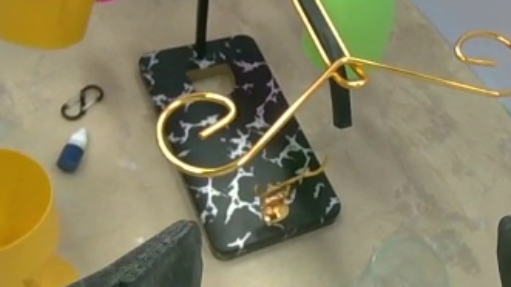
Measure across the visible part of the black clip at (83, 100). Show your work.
Real size ≈ 5.0 cm
Edges: (64, 117), (99, 88)
Apparent size = √((99 - 64)² + (117 - 88)²) = 45 px
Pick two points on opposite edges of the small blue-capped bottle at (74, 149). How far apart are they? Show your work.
Real size ≈ 5.1 cm
Edges: (63, 171), (85, 128)
Apparent size = √((85 - 63)² + (171 - 128)²) = 48 px
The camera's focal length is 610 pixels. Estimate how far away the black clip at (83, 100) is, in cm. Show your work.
Depth = focal length · real size / apparent size = 610 · 5.0 / 45 = 67.8 cm
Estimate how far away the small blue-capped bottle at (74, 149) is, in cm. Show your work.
Depth = focal length · real size / apparent size = 610 · 5.1 / 48 = 64.8 cm
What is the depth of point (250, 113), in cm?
67.3
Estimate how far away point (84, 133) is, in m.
0.623
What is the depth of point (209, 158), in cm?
63.0
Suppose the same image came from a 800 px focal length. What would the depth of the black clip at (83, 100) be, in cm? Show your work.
Depth = focal length · real size / apparent size = 800 · 5.0 / 45 = 88.9 cm
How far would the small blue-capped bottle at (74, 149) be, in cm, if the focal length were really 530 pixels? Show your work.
Depth = focal length · real size / apparent size = 530 · 5.1 / 48 = 56.3 cm
